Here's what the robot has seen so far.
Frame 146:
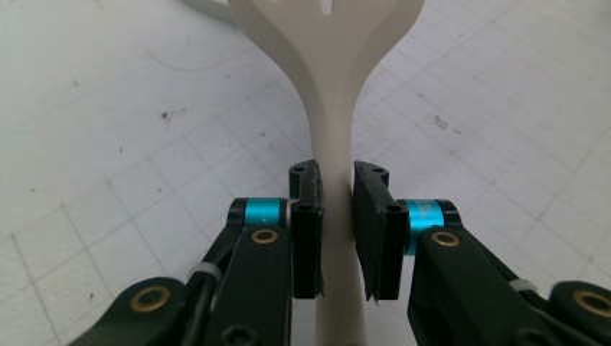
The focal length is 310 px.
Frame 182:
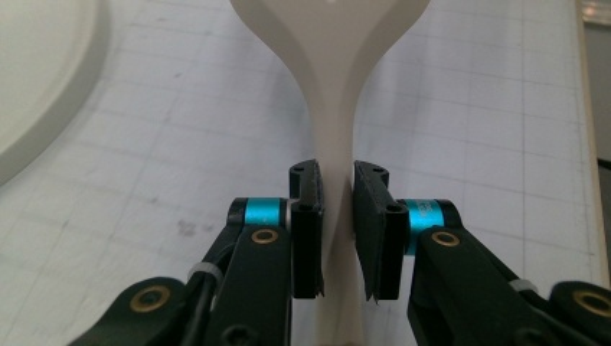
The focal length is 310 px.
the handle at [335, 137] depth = 4.0 in
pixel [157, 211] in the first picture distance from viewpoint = 5.4 in
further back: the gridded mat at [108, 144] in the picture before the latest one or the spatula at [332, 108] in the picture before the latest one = the gridded mat
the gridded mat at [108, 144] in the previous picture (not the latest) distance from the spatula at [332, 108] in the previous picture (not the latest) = 4.6 in
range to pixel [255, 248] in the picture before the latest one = 2.6 in
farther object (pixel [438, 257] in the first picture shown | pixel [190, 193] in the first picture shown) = pixel [190, 193] in the first picture shown
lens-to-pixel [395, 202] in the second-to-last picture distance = 3.0 in
